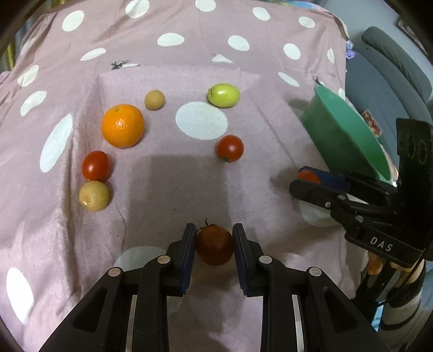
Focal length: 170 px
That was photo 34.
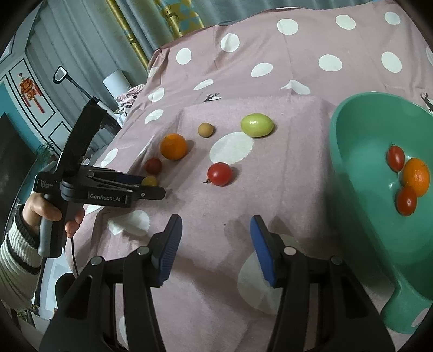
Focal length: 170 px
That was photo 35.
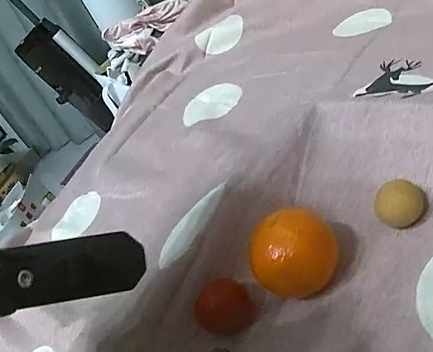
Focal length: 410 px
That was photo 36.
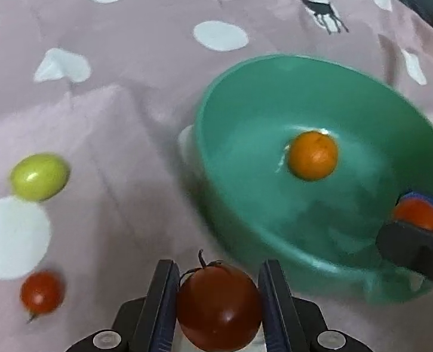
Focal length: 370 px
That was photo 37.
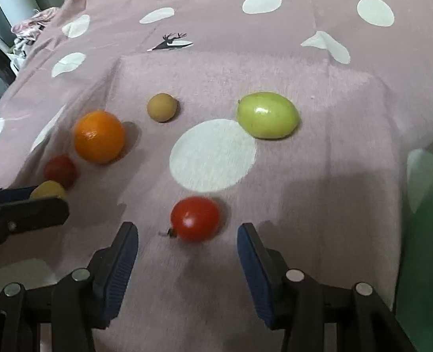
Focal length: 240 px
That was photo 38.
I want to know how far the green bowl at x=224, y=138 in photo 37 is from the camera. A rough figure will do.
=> 12 inches
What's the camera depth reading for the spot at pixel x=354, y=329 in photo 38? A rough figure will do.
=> 2 inches
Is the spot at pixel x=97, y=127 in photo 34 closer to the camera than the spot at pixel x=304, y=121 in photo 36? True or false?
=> true
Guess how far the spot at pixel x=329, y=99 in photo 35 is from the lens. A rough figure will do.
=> 9 inches
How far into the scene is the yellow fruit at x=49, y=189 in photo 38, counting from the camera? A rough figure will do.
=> 5 inches
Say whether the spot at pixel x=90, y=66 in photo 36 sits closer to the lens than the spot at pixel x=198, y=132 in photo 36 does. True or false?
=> false
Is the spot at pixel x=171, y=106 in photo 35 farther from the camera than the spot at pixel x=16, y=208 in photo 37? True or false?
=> true
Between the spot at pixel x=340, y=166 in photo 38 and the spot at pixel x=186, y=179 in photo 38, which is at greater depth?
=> the spot at pixel x=186, y=179 in photo 38
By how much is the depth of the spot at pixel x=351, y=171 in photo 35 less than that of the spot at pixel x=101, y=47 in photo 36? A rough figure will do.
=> 53 inches
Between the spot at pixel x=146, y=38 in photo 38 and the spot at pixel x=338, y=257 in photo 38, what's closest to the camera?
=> the spot at pixel x=338, y=257 in photo 38
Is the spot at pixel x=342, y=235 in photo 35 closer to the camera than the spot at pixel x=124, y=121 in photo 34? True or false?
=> true
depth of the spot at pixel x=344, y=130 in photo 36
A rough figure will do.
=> 10 inches
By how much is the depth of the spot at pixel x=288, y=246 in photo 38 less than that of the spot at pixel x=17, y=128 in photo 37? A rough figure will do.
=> 6 inches
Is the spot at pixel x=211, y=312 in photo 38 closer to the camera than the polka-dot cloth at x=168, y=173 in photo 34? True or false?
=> true
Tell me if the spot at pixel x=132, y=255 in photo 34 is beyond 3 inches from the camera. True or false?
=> true
